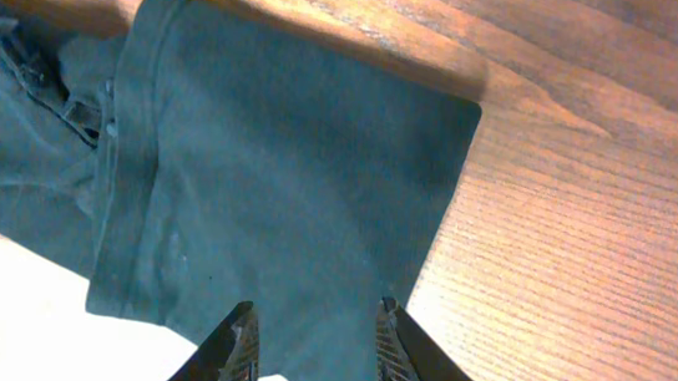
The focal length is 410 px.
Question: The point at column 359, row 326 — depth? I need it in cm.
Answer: 21.9 centimeters

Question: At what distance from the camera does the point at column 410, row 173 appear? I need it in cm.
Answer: 20.3 centimeters

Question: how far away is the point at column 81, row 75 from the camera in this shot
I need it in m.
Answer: 0.197 meters

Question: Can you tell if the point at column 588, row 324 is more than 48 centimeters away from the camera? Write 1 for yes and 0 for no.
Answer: 0

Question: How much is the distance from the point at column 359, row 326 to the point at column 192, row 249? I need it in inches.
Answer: 4.0 inches

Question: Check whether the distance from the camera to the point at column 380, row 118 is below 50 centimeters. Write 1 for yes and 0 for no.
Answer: 1

